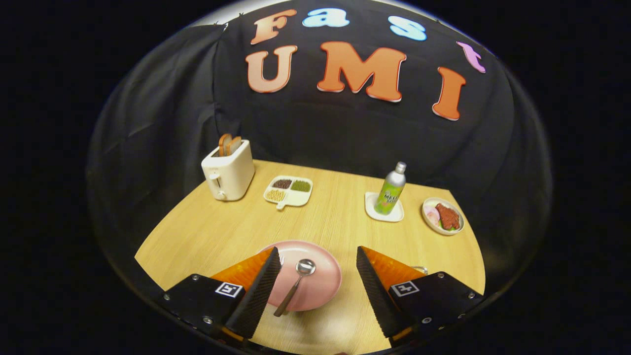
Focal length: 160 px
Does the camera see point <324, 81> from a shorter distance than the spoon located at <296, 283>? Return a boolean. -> false
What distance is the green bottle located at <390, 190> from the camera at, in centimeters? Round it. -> 44 centimeters
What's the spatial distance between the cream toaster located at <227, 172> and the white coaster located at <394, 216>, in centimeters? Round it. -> 56 centimeters
